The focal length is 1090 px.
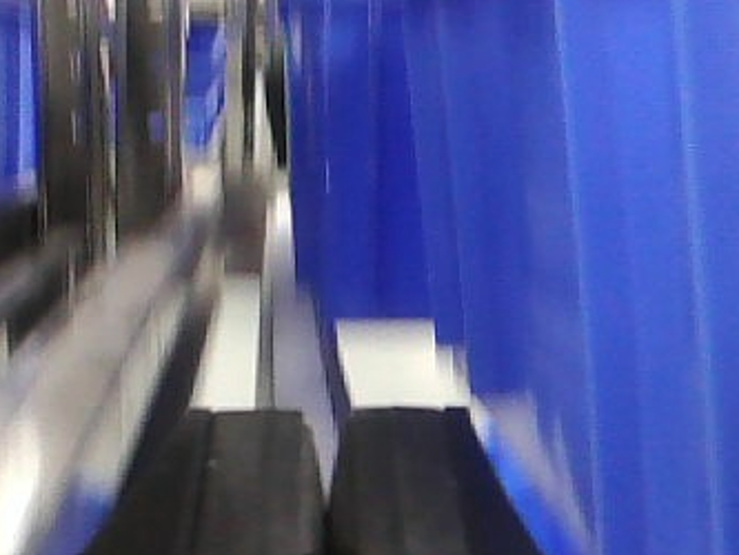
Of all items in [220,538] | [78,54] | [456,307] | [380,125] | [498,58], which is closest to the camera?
[220,538]

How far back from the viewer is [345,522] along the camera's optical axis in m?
0.091

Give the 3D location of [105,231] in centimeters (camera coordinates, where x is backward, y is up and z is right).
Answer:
(-86.4, 3.5, -20.9)

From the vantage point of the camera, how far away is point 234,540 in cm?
8.8

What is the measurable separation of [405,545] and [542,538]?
8.29 inches

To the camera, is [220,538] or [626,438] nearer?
[220,538]

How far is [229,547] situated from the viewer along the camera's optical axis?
3.44 inches

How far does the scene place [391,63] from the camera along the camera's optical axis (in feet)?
1.654

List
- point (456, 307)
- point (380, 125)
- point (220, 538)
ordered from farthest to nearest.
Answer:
point (380, 125) → point (456, 307) → point (220, 538)

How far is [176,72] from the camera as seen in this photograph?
3.018 ft

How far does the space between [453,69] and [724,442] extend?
19.5 centimetres

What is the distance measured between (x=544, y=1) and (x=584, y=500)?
117 mm

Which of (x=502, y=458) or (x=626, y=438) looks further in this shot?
(x=502, y=458)

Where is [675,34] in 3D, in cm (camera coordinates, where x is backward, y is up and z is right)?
(-19.6, 4.3, 5.4)

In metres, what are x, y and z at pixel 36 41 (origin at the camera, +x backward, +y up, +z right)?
(-0.841, 0.184, -0.261)

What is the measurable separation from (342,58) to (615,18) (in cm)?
31.5

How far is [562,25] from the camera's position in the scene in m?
0.243

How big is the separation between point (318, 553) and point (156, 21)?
855 millimetres

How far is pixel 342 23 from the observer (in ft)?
1.659

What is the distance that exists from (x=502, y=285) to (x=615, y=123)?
11.6 cm

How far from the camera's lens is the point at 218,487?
95 mm

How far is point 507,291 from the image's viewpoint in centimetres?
33.5
